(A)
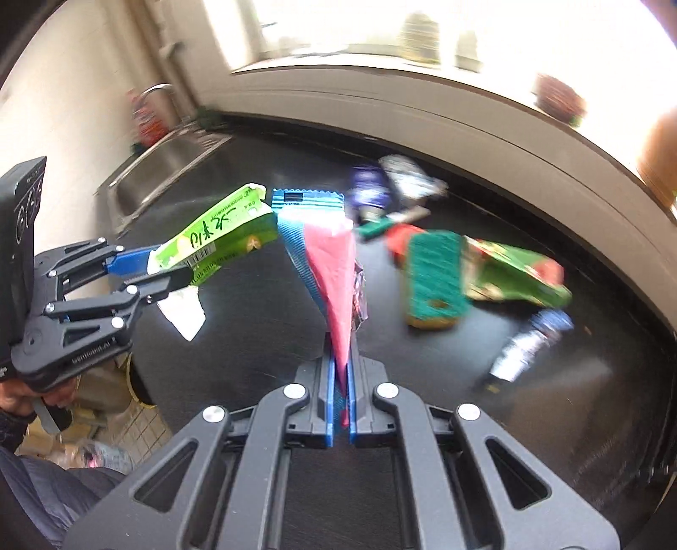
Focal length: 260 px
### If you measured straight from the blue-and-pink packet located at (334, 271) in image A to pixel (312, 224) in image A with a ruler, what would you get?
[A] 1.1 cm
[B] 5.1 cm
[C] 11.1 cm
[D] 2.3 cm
[D] 2.3 cm

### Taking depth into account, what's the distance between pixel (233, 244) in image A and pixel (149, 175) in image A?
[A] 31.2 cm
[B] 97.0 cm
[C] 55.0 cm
[B] 97.0 cm

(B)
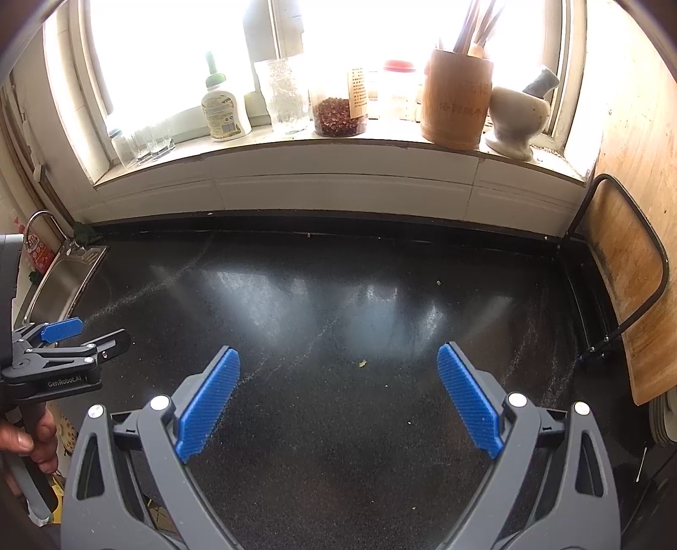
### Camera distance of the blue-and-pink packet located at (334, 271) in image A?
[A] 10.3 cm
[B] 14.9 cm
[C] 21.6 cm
[A] 10.3 cm

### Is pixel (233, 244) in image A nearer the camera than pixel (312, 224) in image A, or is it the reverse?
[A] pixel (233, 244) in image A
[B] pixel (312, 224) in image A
[B] pixel (312, 224) in image A

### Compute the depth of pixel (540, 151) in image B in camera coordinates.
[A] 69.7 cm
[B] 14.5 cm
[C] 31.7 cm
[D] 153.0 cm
[C] 31.7 cm

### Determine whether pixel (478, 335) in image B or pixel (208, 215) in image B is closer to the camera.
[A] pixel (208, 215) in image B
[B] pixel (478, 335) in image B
[B] pixel (478, 335) in image B

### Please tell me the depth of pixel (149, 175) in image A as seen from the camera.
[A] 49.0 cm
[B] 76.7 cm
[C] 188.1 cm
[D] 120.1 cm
[B] 76.7 cm

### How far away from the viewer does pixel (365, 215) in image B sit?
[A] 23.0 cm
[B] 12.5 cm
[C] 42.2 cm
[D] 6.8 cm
[C] 42.2 cm

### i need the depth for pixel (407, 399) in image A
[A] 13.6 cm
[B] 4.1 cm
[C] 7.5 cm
[C] 7.5 cm

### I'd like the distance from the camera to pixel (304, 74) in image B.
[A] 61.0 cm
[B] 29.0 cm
[B] 29.0 cm

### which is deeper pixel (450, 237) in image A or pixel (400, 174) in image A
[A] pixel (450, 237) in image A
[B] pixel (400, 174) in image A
[B] pixel (400, 174) in image A

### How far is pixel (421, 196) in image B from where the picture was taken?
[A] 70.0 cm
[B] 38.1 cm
[B] 38.1 cm

